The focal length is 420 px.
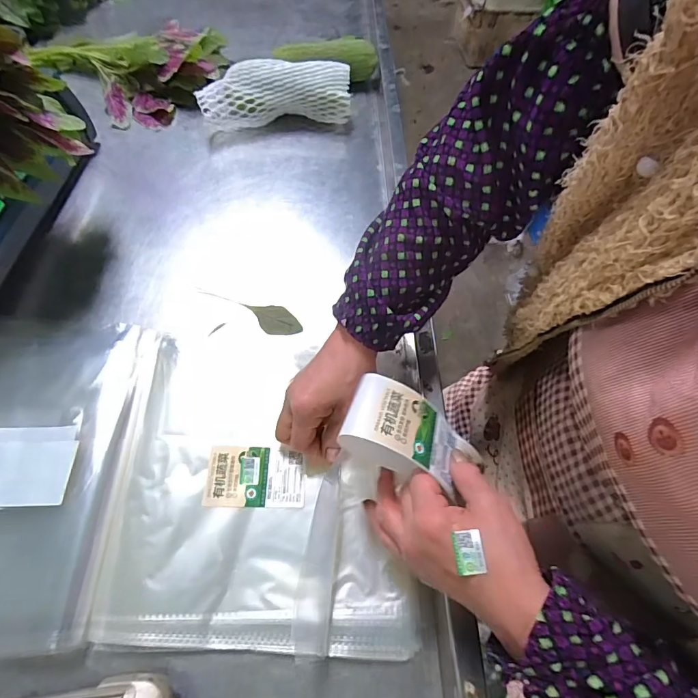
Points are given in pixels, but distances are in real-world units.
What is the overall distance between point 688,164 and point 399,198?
202 millimetres

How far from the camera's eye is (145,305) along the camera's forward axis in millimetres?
473

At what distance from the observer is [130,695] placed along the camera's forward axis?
0.941 feet

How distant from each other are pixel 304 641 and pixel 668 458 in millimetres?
291

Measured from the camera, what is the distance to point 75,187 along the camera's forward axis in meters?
0.57

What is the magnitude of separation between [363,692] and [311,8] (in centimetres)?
108.1

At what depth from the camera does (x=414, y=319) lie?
0.35m

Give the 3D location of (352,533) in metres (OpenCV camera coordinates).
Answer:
(0.003, 0.164, 0.372)

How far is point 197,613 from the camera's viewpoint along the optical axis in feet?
1.09

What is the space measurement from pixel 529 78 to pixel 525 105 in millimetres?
15

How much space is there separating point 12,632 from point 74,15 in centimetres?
93.0

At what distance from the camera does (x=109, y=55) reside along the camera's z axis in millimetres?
650

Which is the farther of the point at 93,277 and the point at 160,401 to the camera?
the point at 93,277

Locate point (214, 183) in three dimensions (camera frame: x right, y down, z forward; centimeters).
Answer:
(-18.6, -23.0, 58.0)

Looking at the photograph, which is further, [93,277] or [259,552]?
[93,277]

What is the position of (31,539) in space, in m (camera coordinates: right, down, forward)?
(-0.264, 0.158, 0.347)

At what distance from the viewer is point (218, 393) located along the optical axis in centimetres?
42.6

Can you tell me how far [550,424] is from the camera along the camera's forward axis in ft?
1.18

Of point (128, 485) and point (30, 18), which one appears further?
point (30, 18)

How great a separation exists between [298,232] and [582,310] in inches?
14.95

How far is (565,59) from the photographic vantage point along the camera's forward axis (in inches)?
9.55

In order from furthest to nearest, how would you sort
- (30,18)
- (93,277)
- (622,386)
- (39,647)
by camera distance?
(30,18) > (93,277) > (39,647) > (622,386)

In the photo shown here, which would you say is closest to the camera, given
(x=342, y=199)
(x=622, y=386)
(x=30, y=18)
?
(x=622, y=386)
